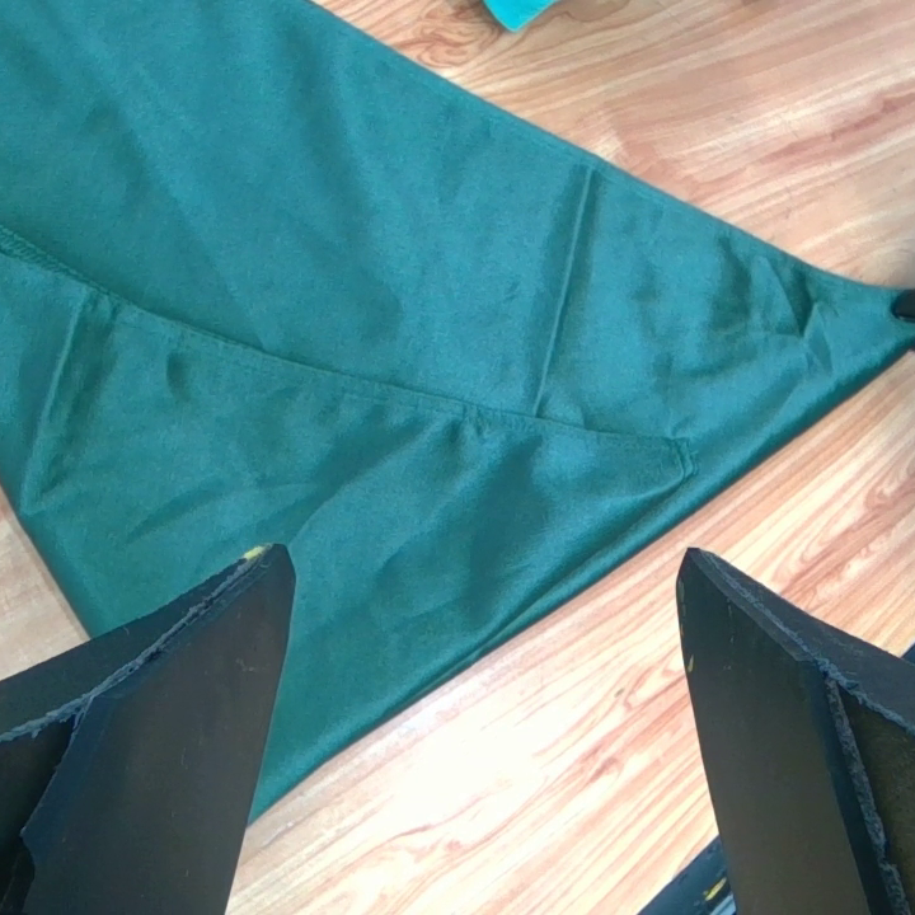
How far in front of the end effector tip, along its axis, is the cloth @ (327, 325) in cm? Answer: 16.2
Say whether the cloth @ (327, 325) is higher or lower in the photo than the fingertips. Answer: higher
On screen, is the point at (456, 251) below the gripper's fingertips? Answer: no
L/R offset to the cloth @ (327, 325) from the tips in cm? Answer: left by 6.2
